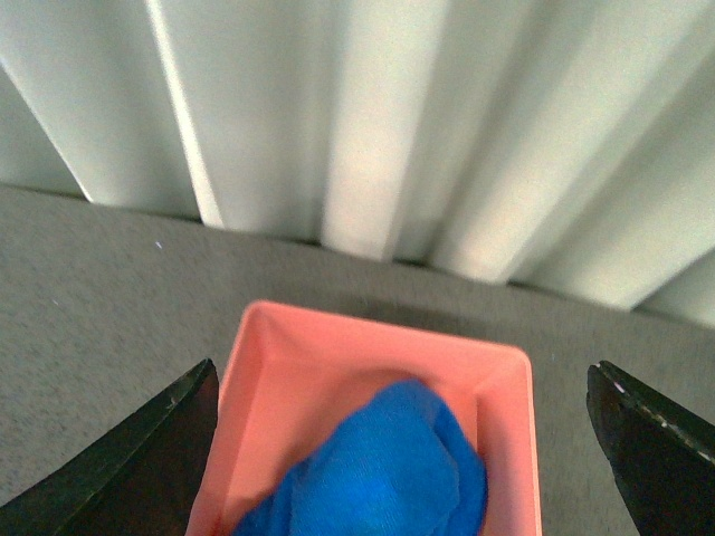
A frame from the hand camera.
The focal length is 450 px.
The salmon-pink bin near <279, 359> appears at a camera distance of 44 cm.
The estimated depth of the blue towel near <374, 469> from the camera is 31 cm.
The range from the camera to the point at <253, 87> is 39 cm.
Of the point at <383, 131> and the point at <355, 286>, the one nearer the lens is the point at <383, 131>.
Comparing the point at <609, 127> and the point at <295, 207>, the more distant object is the point at <295, 207>.
The point at <49, 340> sits 44 cm from the camera.
